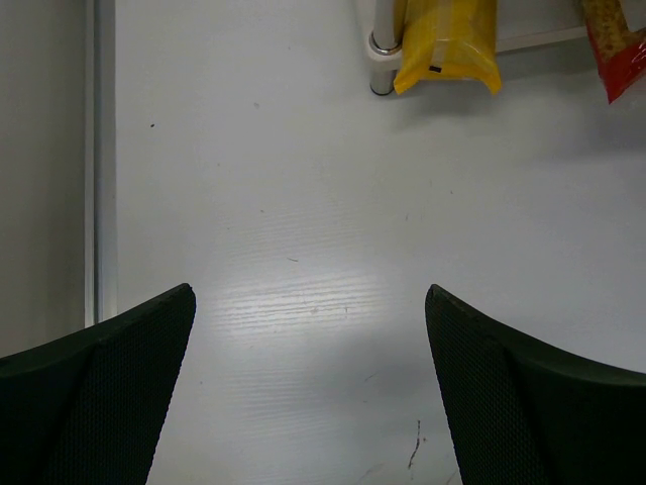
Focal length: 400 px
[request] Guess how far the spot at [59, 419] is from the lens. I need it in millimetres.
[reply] Estimated at 79 millimetres.
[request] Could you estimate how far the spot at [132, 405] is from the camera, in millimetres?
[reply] Roughly 107 millimetres from the viewpoint.
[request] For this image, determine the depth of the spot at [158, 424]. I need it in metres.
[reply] Close to 0.122 metres.
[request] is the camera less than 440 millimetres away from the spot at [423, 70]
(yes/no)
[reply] Yes.
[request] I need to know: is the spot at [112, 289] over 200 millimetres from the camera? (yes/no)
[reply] Yes.
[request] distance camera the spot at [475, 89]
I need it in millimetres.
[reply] It's about 400 millimetres away.
